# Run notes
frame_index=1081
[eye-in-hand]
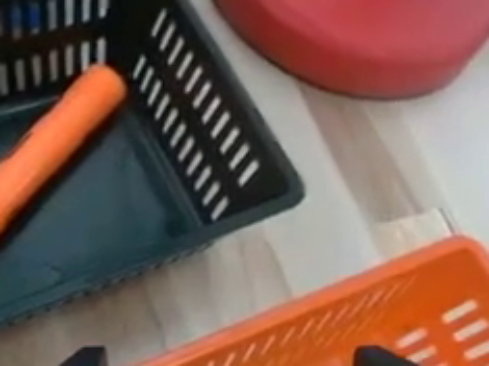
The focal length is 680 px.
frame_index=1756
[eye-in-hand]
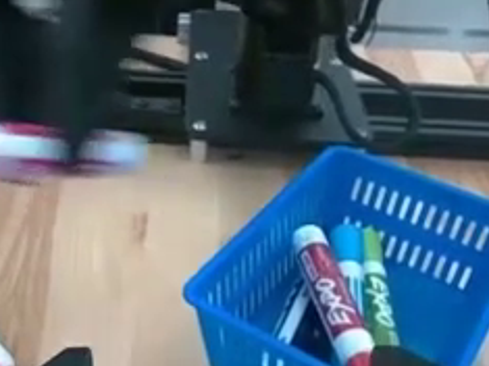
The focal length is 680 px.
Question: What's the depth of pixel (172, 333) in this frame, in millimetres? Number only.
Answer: 334

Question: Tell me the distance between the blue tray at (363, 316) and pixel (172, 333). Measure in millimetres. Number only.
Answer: 94

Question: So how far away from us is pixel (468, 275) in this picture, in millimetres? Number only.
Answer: 365

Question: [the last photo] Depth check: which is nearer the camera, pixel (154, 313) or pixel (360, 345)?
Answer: pixel (360, 345)

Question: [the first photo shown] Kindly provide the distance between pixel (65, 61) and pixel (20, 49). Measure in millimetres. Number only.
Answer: 23

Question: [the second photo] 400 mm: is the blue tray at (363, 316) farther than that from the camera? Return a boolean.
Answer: False

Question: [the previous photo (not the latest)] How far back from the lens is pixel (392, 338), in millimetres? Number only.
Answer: 256

